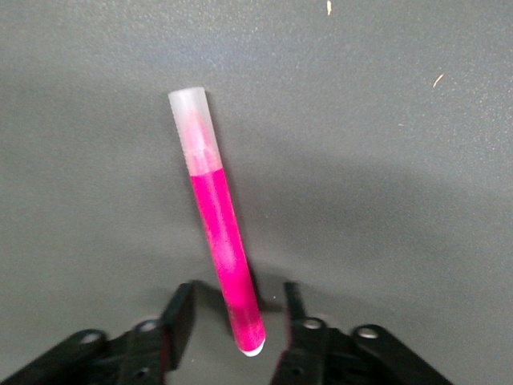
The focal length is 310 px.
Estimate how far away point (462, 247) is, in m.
0.151
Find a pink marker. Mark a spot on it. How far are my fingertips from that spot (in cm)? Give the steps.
Where the fingertips would meet: pixel (239, 313), depth ≈ 16.4 cm
Pink marker: pixel (189, 106), depth ≈ 13.1 cm
Ahead = object depth - fingertip depth = 13.1 - 16.4 = -3.3 cm
Right of the fingertips ≈ -1.9 cm
Down from the fingertips ≈ -10.0 cm
Straight-line distance = √(ahead² + right² + down²) = √((-3.3)² + (-1.9)² + (-10.0)²) = 10.7 cm
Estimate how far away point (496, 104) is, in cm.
13.2
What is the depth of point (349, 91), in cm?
13.4
